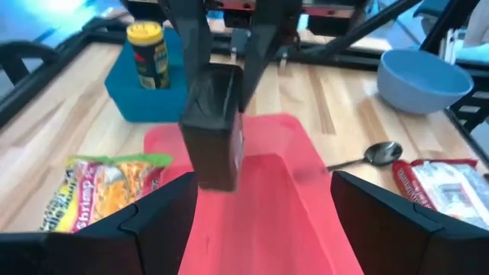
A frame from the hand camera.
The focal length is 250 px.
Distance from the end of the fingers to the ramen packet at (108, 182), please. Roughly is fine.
18 cm

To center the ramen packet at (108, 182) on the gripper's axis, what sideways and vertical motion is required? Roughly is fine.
left by 14 cm / down by 6 cm

